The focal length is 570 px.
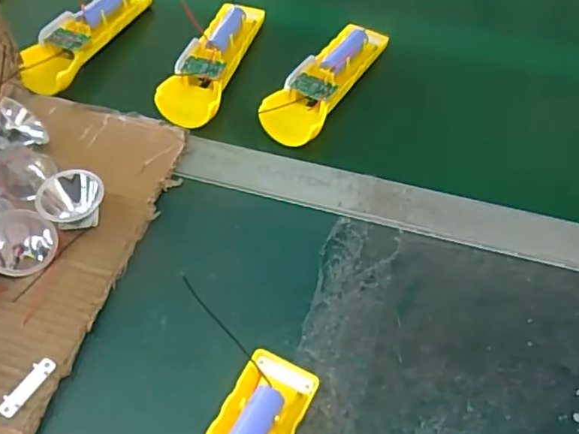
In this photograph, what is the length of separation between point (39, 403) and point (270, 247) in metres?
0.173

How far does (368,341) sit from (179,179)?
18.3cm

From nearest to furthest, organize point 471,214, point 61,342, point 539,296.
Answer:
point 61,342 < point 539,296 < point 471,214

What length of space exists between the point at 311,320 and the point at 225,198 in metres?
0.114

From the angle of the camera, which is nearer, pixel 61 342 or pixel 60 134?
pixel 61 342

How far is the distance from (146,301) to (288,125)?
0.179 meters

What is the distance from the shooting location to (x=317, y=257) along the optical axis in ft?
1.299

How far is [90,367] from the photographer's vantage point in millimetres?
347

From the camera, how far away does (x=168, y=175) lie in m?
0.425

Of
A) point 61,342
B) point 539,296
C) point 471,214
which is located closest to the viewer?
point 61,342

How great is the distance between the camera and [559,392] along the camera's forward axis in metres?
0.348

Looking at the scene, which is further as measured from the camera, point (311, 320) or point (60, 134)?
point (60, 134)

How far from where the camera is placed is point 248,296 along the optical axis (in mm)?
376

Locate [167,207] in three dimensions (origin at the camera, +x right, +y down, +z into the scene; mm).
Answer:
(-89, -7, 412)

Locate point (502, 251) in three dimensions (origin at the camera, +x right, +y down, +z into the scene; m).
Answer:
(0.151, 0.025, 0.407)

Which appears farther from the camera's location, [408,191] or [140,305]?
[408,191]

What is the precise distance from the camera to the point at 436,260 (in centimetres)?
39.8

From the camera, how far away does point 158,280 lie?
379 millimetres

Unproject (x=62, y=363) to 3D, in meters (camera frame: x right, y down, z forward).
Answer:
(-0.136, 0.087, 0.337)

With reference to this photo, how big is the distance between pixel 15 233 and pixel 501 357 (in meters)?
0.326

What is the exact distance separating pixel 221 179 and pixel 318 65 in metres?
0.140

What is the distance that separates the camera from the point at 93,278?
1.216 feet

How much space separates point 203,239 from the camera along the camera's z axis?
0.399 m
